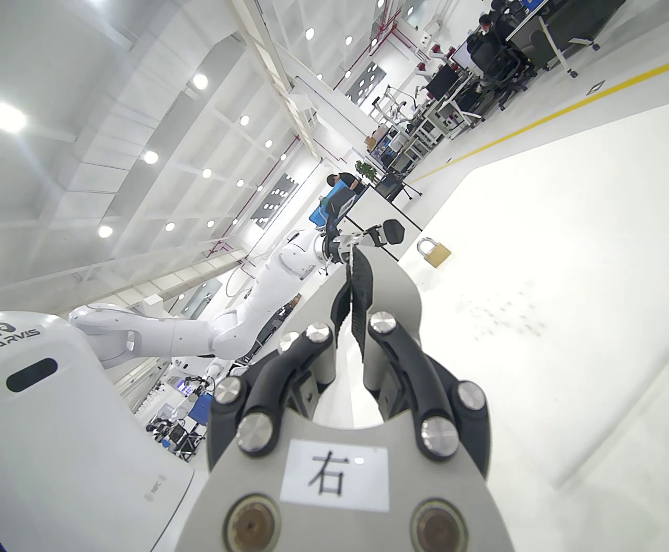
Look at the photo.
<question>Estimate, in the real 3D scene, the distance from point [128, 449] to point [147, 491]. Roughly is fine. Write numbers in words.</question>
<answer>six centimetres</answer>
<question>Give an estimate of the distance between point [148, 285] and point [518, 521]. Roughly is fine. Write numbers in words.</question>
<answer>six hundred fifty-two centimetres</answer>
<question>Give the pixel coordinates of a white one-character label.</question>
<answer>[335, 473]</answer>
